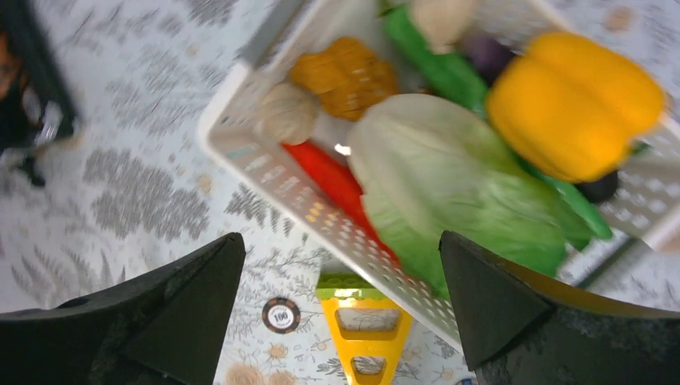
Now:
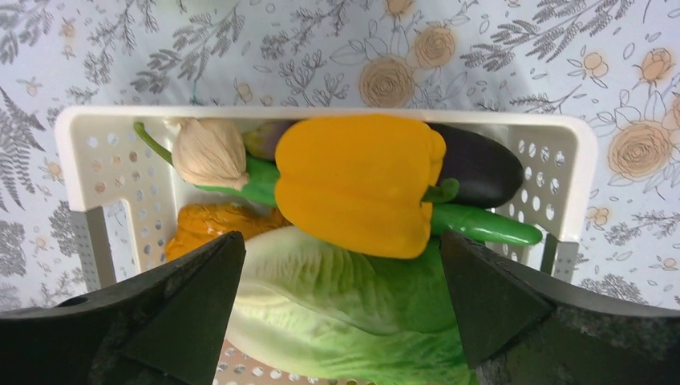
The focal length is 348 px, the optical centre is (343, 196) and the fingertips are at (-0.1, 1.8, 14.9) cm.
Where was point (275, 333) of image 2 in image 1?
[410, 173]
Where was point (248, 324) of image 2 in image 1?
[392, 153]
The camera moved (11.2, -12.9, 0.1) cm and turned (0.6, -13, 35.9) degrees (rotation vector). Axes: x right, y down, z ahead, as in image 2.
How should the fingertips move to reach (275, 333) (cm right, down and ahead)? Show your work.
In image 1: (410, 173)
Lens distortion: small
With the camera's turn undone = (410, 173) rotated by (-0.6, 13, -35.9) degrees = (464, 113)
Disparity in y = 113 - 333 = -220 px
Pixels from centre = 113 - 196 = -83 px
Depth = (focal length * move down - pixels from centre * move ahead) / disparity = (348 * (-12.9) - (-83) * 0.1) / (-220) = (-4489.2 - (-8.3)) / (-220) = -4480.9 / (-220) = 20.4 cm
Right of the camera = (x - centre x) * depth / focal length = (275 - 343) * 20.4 / 348 = -4.0 cm
Down from the camera = (y - centre y) * depth / focal length = (333 - 196) * 20.4 / 348 = 8.0 cm
From the fingertips = (right, down, depth) - fingertips = (-4.0, 8.0, 20.4) - (-0.1, 1.8, 14.9) = (-3.9, 6.2, 5.5) cm
Between the fingers? no
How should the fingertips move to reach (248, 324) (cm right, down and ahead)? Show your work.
In image 1: (392, 153)
Lens distortion: small
With the camera's turn undone = (392, 153) rotated by (-0.6, 13, -35.9) degrees = (435, 108)
Disparity in y = 108 - 324 = -216 px
Pixels from centre = 108 - 196 = -88 px
Depth = (focal length * move down - pixels from centre * move ahead) / disparity = (348 * (-12.9) - (-88) * 0.1) / (-216) = (-4489.2 - (-8.8)) / (-216) = -4480.4 / (-216) = 20.7 cm
Right of the camera = (x - centre x) * depth / focal length = (248 - 343) * 20.7 / 348 = -5.7 cm
Down from the camera = (y - centre y) * depth / focal length = (324 - 196) * 20.7 / 348 = 7.6 cm
From the fingertips = (right, down, depth) - fingertips = (-5.7, 7.6, 20.7) - (-0.1, 1.8, 14.9) = (-5.6, 5.8, 5.8) cm
Between the fingers? no
